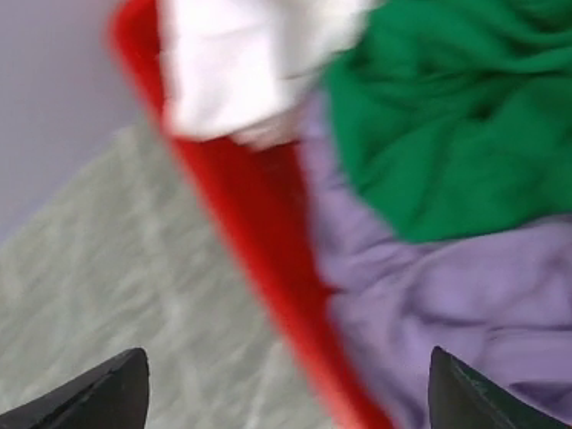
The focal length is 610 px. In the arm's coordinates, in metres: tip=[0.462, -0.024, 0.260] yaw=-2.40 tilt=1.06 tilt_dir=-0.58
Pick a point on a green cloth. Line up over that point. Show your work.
Green cloth: at (528, 80)
Spot straight below the gripper: (457, 369)
Offset right in the picture ≈ 0.054 m
Offset up in the picture ≈ 0.131 m
Picture right, in the arm's axes = (cos(yaw), sin(yaw)) = (cos(-2.40), sin(-2.40)) = (-0.737, -0.675)
Picture up, in the arm's axes = (-sin(yaw), cos(yaw)) = (0.675, -0.737)
Move = offset right × picture right + offset up × picture up = 0.054 × (-0.737, -0.675) + 0.131 × (0.675, -0.737) = (0.049, -0.133) m
Target = tip + move = (0.462, -0.024) + (0.049, -0.133) = (0.511, -0.157) m
Length of the move = √(0.049² + (-0.133)²) = 0.142 m
Already lined up (within 0.02 m)? 0.142 ≥ 0.02, so no
